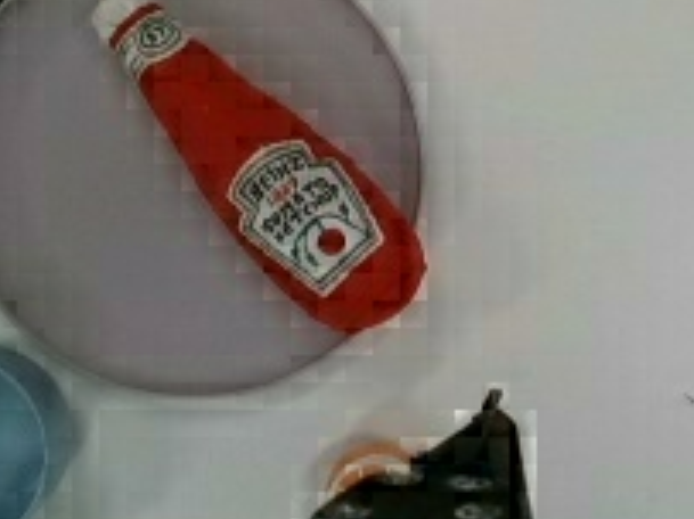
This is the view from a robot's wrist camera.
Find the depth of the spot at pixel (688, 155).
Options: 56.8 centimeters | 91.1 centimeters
56.8 centimeters
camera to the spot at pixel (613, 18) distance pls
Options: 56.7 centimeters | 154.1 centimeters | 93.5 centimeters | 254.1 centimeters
56.7 centimeters
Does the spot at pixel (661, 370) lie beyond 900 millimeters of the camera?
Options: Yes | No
No
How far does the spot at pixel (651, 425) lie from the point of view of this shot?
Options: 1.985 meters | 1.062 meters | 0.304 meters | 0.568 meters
0.568 meters
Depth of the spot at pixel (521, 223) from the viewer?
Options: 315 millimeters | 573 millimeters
573 millimeters
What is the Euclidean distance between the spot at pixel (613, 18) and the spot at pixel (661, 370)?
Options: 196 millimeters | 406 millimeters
196 millimeters
